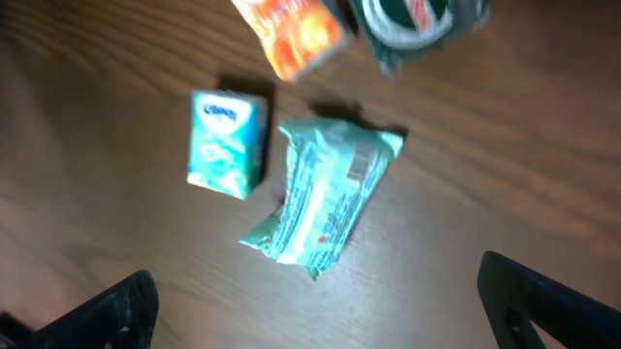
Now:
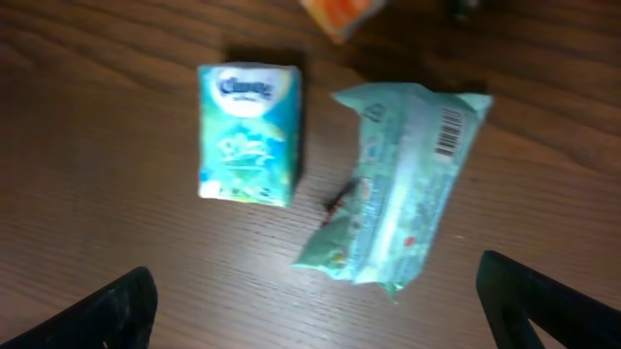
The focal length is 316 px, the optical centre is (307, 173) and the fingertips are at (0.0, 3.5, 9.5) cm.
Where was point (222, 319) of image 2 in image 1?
[203, 271]
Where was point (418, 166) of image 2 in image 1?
[330, 186]
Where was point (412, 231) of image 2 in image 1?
[325, 233]
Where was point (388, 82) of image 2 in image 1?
[322, 118]
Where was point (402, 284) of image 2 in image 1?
[322, 270]
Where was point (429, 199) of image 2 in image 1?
[339, 211]
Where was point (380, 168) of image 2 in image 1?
[299, 183]
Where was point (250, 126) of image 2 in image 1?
[222, 139]
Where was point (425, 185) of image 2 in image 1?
[335, 200]
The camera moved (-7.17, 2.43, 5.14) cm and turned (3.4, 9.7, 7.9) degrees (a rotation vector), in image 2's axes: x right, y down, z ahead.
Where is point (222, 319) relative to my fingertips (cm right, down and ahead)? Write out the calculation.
In image 1: (203, 271)
Lens distortion: small
Without the rotation = (203, 271) rotated by (-3.4, -9.7, -7.9) degrees = (154, 319)
Shift in x = 154 - 222 = -68 px
Pixels from centre = 154 - 307 = -153 px
Depth = (focal length · move right - pixels from centre · move ahead) / shift = (316 · (-7.17) - (-153) · 5.14) / (-68) = (-2265.72 - (-786.42)) / (-68) = -1479.3 / (-68) = 21.8 cm
Right of the camera = (x - centre x) · depth / focal length = (222 - 307) · 21.8 / 316 = -5.9 cm
Down from the camera = (y - centre y) · depth / focal length = (319 - 173) · 21.8 / 316 = 10.1 cm
Offset = (right, down, depth) - fingertips = (-5.9, 10.1, 21.8) - (0.0, 3.5, 9.5) = (-5.9, 6.6, 12.3) cm
Between the fingers? no
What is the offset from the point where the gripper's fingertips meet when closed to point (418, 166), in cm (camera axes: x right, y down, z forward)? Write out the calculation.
In image 1: (330, 186)
Lens distortion: small
Without the rotation = (330, 186) rotated by (-3.4, -9.7, -7.9) degrees = (279, 205)
Shift in x = 279 - 418 = -139 px
Pixels from centre = 279 - 307 = -28 px
Depth = (focal length · move right - pixels from centre · move ahead) / shift = (316 · (-7.17) - (-28) · 5.14) / (-139) = (-2265.72 - (-143.92)) / (-139) = -2121.8 / (-139) = 15.3 cm
Right of the camera = (x - centre x) · depth / focal length = (418 - 307) · 15.3 / 316 = 5.4 cm
Down from the camera = (y - centre y) · depth / focal length = (166 - 173) · 15.3 / 316 = -0.3 cm
Offset = (right, down, depth) - fingertips = (5.4, -0.3, 15.3) - (0.0, 3.5, 9.5) = (5.4, -3.8, 5.8) cm
Between the fingers? no
